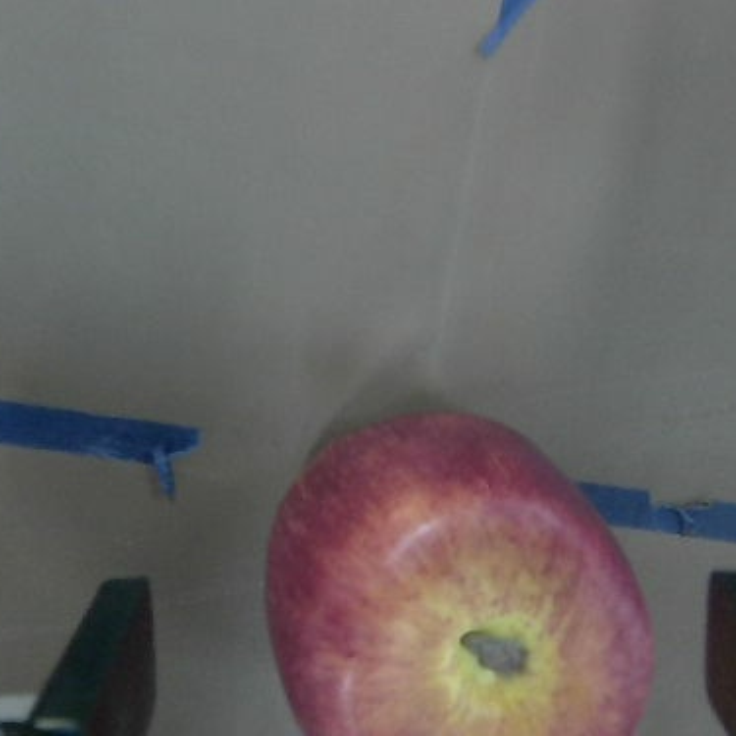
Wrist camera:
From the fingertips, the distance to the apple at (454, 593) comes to 0.9 cm.
